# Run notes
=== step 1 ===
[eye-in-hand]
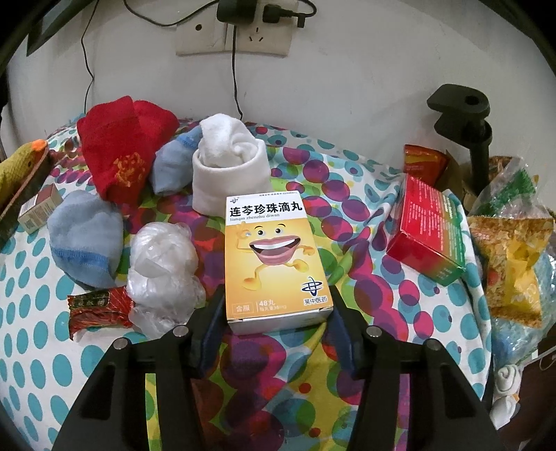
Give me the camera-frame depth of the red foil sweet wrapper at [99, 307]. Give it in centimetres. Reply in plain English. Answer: The depth is 8.7 cm.
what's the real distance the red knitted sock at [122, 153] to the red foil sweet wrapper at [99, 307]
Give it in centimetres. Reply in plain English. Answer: Around 10.5 cm.
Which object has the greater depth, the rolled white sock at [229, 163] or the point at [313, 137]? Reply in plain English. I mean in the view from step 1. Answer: The farther one is the point at [313, 137].
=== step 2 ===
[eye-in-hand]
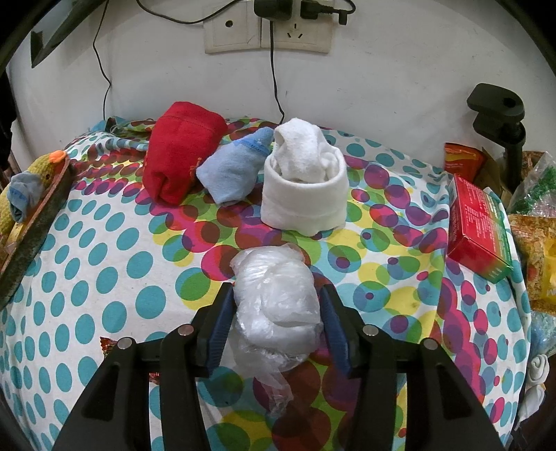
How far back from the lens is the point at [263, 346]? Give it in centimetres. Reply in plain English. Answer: Maybe 8.4 cm.
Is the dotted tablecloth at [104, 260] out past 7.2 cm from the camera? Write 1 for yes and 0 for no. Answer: 1
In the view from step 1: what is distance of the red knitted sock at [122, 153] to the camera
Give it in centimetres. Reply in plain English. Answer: Roughly 11.5 cm.
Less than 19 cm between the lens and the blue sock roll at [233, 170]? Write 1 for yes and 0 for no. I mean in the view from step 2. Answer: 1
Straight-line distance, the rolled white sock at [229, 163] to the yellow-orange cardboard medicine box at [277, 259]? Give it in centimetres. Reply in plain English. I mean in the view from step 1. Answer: 6.3 cm or so.
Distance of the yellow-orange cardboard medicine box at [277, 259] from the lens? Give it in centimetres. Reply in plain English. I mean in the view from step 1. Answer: 10.8 cm, roughly.
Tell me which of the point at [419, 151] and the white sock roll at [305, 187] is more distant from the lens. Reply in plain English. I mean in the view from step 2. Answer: It's the point at [419, 151].
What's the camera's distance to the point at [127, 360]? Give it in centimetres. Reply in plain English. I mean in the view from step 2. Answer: Approximately 5.2 cm.
